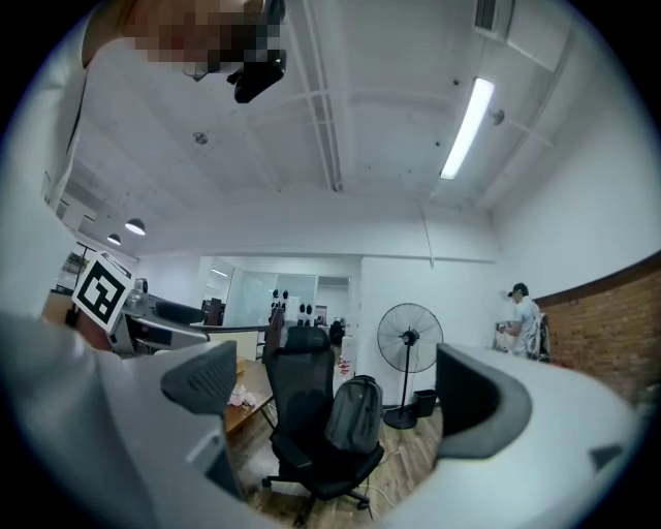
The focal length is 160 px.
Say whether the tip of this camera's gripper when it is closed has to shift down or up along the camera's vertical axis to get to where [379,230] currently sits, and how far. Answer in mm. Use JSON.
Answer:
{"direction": "up", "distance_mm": 609}

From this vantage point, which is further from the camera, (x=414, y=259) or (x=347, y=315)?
(x=347, y=315)

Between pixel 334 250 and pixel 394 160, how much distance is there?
170.2cm

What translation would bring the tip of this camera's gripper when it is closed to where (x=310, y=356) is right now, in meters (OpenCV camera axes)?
(-0.135, 0.552, 0.845)

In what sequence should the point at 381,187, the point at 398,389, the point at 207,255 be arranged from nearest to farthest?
1. the point at 398,389
2. the point at 381,187
3. the point at 207,255

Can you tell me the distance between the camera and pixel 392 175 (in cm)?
229.8

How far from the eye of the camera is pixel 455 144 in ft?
3.652

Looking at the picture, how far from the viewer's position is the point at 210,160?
2.194m

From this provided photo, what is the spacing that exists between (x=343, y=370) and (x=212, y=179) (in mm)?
4455

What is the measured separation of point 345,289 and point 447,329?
18.973 ft

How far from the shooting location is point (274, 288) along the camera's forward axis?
175.07 inches

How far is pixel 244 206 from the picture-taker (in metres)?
2.968

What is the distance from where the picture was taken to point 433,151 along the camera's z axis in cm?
170.8

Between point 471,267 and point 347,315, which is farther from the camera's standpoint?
point 347,315

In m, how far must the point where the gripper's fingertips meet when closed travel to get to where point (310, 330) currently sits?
1.016

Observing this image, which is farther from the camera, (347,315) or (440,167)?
(347,315)

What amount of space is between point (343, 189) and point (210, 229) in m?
3.026

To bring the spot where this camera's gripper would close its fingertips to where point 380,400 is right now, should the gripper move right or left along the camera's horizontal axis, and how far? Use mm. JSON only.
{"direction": "right", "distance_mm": 293}

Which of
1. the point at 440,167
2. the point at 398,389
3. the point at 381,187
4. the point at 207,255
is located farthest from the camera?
the point at 207,255

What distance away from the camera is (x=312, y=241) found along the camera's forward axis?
2460 millimetres

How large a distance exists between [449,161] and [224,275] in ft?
19.315

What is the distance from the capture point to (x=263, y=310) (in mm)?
4290

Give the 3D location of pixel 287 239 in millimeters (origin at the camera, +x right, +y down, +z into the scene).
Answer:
(-739, -457, 2543)

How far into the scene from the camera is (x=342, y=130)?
1615 millimetres

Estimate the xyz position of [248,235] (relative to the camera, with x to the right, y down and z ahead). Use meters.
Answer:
(-1.570, -0.592, 2.711)

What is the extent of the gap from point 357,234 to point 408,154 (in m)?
1.453

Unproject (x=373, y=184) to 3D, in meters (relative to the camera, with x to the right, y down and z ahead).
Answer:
(0.746, -1.466, 2.552)
